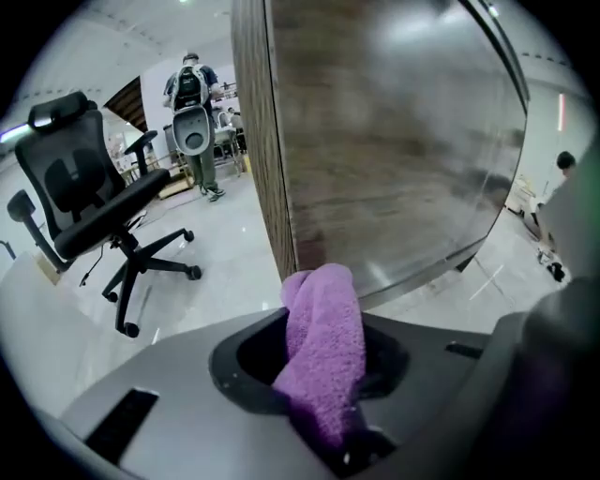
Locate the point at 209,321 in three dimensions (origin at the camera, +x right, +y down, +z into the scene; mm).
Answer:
(-313, 275, 385)

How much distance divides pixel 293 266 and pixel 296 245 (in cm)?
2.8

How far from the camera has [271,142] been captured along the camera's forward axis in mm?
71

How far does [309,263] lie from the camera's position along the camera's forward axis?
0.460ft

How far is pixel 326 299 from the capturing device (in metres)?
0.078

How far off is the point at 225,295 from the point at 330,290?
51.0 cm

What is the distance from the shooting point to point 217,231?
0.743 m

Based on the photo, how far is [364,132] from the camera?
3.01 inches

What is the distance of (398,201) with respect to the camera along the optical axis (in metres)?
0.120

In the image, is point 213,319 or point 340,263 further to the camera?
point 213,319

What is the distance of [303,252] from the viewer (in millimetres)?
129

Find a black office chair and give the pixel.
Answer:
[88,206]

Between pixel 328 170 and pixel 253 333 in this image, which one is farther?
pixel 328 170

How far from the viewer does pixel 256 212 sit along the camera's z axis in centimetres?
86.3

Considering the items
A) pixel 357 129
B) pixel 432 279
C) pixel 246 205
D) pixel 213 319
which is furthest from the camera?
pixel 246 205

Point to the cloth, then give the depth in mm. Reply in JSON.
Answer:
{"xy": [323, 356], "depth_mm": 54}

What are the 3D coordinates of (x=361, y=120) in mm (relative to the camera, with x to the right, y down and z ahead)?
(37, -76, 71)

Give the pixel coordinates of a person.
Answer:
(208,75)

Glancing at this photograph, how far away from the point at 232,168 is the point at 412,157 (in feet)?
8.436

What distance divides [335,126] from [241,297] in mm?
528
